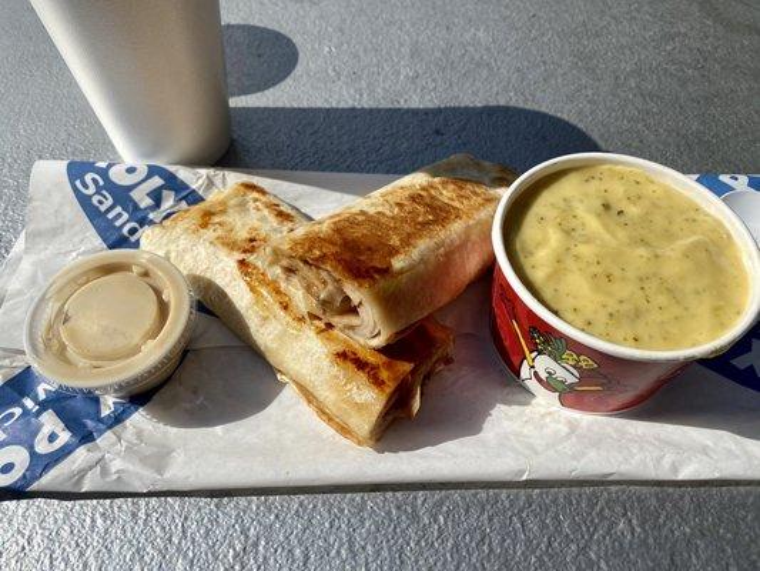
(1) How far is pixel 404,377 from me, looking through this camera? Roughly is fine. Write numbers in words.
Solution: thirty-five centimetres
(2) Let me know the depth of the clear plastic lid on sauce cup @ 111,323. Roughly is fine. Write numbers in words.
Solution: thirty-six centimetres
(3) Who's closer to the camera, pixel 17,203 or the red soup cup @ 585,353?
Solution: the red soup cup @ 585,353
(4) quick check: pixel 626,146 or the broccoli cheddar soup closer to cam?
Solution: the broccoli cheddar soup
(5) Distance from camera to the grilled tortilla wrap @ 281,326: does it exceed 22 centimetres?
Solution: yes
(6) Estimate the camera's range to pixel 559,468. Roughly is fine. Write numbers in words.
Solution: thirty-five centimetres
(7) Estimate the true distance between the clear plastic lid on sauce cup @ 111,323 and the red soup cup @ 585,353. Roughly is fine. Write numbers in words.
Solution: eighteen centimetres
